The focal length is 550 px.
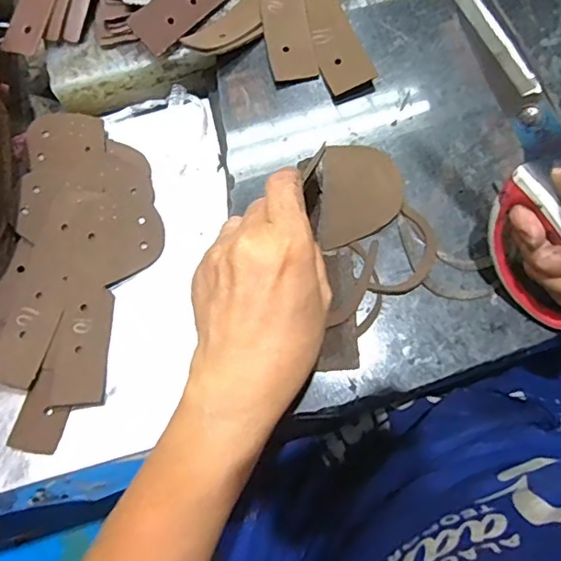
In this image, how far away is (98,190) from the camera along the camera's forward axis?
1.297 ft

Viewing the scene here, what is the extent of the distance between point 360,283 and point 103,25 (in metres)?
0.273

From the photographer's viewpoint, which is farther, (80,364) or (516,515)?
(80,364)

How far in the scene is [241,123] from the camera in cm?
37.3

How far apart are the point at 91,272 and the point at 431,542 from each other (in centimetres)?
26.9

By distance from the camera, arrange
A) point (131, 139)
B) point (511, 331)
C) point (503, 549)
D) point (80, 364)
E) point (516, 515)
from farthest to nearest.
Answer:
point (131, 139)
point (80, 364)
point (511, 331)
point (516, 515)
point (503, 549)

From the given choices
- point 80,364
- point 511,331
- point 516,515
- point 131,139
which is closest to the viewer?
point 516,515

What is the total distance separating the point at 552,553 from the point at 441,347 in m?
0.142

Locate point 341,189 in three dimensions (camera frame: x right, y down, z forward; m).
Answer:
(0.039, -0.060, 0.352)

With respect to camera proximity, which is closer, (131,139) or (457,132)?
(457,132)

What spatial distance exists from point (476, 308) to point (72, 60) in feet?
1.097

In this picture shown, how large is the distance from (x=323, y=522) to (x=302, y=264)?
21.3 cm

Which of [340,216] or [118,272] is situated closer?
[340,216]

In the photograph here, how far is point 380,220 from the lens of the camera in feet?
1.136

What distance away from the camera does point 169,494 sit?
26.0 centimetres

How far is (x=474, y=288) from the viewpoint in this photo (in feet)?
1.101

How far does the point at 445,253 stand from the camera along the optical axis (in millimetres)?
340

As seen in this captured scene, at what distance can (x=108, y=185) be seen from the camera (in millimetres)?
398

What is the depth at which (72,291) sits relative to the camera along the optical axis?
1.249 feet

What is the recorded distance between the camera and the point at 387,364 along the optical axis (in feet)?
1.082

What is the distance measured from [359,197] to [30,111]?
286 mm

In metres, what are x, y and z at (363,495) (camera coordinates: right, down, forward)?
(0.054, 0.140, 0.374)

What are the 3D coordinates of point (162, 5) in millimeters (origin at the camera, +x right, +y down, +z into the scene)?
(-86, -200, 383)
